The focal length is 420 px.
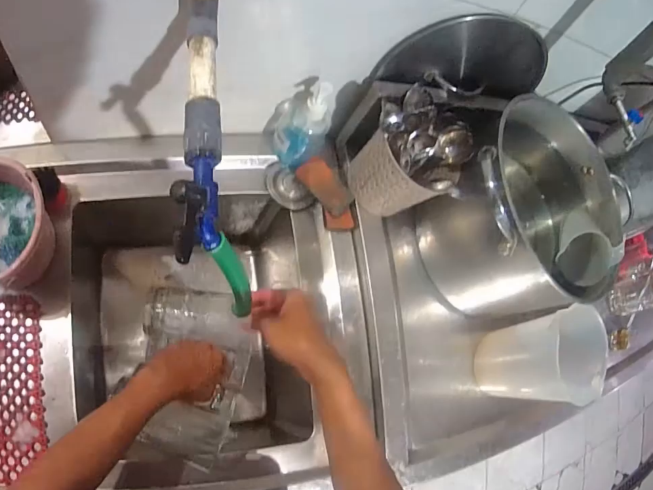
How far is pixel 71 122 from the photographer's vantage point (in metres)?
0.52

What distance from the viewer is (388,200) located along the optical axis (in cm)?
61.9

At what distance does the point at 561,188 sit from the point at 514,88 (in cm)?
21.8

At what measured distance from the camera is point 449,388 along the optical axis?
2.222 feet

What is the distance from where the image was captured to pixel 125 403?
38.7 centimetres

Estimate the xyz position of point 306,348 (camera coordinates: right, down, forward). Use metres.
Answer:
(-0.019, 0.108, 0.428)

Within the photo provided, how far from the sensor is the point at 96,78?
1.479ft

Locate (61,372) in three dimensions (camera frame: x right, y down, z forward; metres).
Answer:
(-0.361, 0.186, 0.479)

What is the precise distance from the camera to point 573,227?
2.059 ft

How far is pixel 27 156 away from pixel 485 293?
794mm

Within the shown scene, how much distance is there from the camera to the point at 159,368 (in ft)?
1.51

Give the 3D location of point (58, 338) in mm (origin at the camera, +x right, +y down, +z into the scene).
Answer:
(-370, 136, 490)

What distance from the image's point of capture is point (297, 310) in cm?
45.8

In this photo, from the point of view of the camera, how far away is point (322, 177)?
2.165ft
